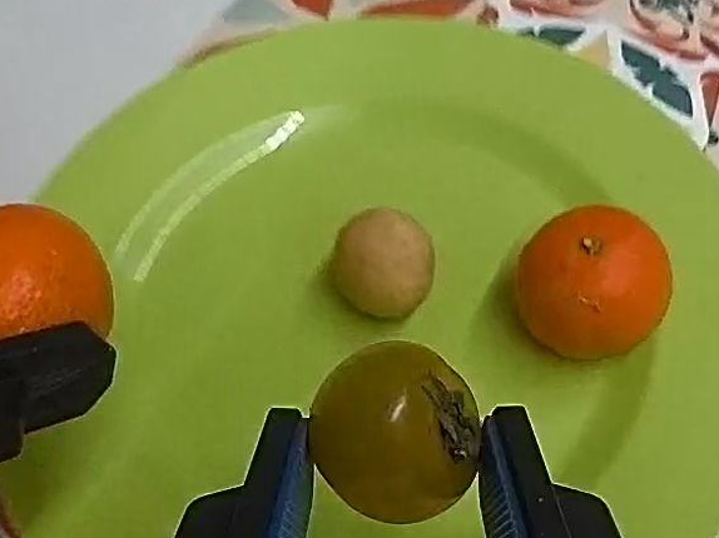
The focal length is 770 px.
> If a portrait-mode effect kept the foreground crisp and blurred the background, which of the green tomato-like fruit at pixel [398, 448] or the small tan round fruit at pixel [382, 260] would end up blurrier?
the small tan round fruit
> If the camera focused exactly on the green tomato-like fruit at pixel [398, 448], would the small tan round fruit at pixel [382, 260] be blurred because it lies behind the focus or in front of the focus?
behind the focus
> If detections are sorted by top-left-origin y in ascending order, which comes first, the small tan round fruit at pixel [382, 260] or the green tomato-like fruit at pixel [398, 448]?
the small tan round fruit
